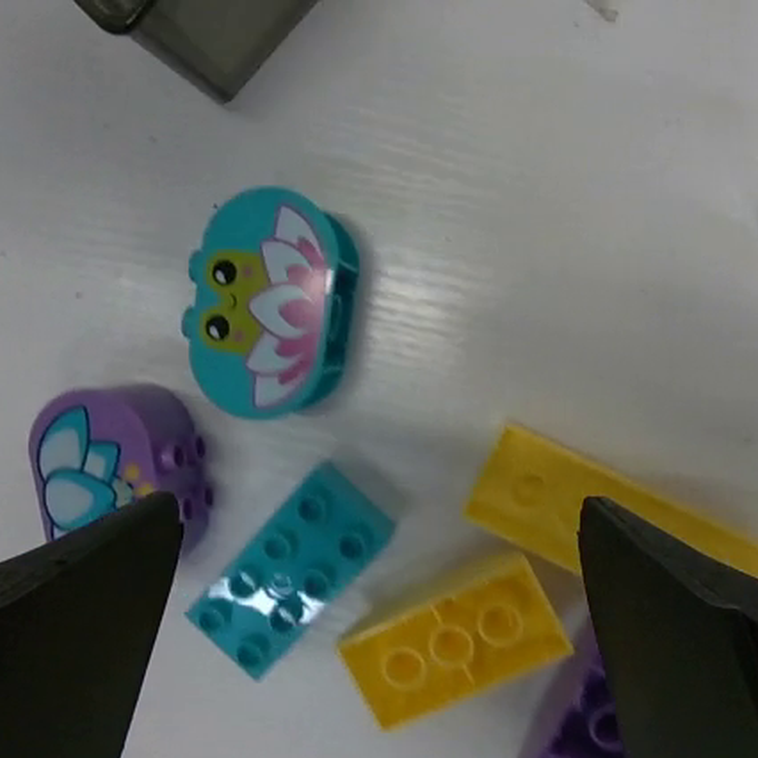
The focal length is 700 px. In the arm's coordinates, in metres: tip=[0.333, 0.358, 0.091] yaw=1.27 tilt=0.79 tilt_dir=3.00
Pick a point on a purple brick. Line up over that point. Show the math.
Purple brick: pixel (105, 445)
Where the gripper would land: (423, 462)
Offset right in the picture: about -0.087 m
Offset up in the picture: about 0.008 m
Picture right, in the arm's axes = (cos(yaw), sin(yaw)) = (cos(1.27), sin(1.27)) = (0.296, 0.955)
Picture up, in the arm's axes = (-sin(yaw), cos(yaw)) = (-0.955, 0.296)
Move = offset right * picture right + offset up * picture up = -0.087 * (0.296, 0.955) + 0.008 * (-0.955, 0.296) = (-0.033, -0.081) m
Goal = tip + move = (0.333, 0.358) + (-0.033, -0.081) = (0.300, 0.277) m
Distance to move = sqrt((-0.033)^2 + (-0.081)^2) = 0.087 m
Lined up before moving (within 0.02 m)? 0.087 >= 0.02, so no
